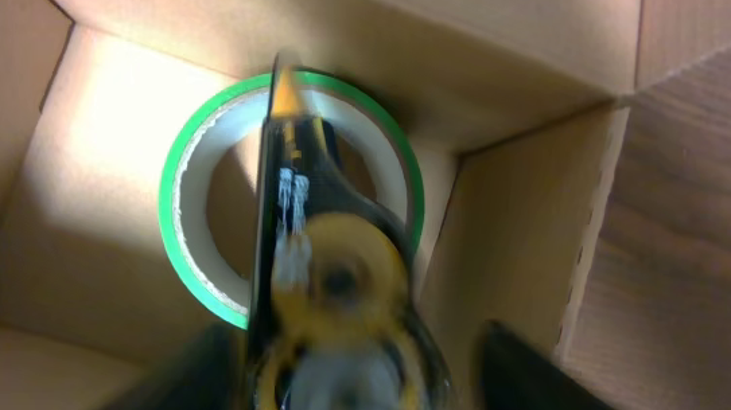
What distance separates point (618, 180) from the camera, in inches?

about 8.9in

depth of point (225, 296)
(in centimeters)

about 13.9cm

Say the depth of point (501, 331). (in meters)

about 0.089m

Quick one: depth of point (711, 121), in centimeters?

about 23.8cm

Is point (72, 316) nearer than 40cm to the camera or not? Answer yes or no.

yes

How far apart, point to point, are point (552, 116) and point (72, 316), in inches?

about 7.8in

